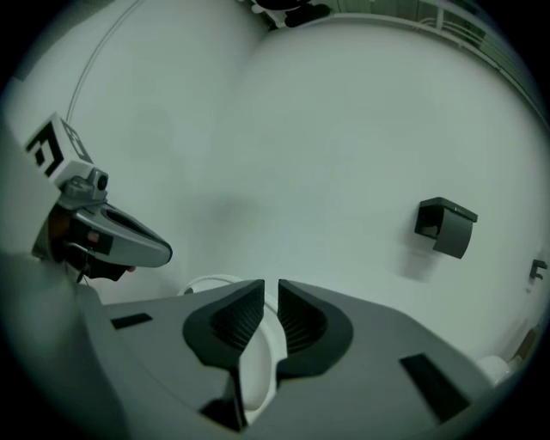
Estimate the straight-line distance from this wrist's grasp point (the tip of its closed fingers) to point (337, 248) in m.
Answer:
0.363

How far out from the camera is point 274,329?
0.168m

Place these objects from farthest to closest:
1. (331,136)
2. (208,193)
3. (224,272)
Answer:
(208,193) → (224,272) → (331,136)

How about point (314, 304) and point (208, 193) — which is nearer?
point (314, 304)

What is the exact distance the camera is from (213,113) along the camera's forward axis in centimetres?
62.7

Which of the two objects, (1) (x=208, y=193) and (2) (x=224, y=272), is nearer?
(2) (x=224, y=272)

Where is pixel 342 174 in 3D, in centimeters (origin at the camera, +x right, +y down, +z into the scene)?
(23.3, -14.3, 39.6)

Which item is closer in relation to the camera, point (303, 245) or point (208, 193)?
point (303, 245)

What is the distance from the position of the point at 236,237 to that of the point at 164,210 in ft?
1.457

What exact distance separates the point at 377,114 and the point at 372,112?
0.022 m

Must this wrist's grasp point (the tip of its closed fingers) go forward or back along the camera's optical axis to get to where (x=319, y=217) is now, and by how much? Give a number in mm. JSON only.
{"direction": "forward", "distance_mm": 321}

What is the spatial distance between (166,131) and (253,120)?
0.452m

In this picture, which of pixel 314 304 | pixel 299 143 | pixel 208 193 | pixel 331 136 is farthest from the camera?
pixel 208 193

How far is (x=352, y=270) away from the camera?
36.4 centimetres

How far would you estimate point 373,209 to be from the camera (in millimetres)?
347

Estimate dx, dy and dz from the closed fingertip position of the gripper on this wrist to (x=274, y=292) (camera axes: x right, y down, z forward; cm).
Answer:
(1.2, 25.4, 37.6)

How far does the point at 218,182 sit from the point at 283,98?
1.859 feet

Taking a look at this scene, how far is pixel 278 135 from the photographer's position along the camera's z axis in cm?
51.8

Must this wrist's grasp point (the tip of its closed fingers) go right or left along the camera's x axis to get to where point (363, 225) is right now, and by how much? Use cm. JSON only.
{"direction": "right", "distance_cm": 29.2}

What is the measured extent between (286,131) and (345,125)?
9.47 inches

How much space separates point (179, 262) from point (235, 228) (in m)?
0.524

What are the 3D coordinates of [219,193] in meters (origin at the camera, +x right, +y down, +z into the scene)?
(-0.295, -0.128, 0.674)

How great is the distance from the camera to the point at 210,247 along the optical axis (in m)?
0.687

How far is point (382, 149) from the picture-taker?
1.078ft

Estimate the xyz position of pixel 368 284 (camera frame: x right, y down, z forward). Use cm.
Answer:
(30.5, 21.6, 33.5)

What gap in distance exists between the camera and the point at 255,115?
0.593 metres

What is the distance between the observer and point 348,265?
1.220ft
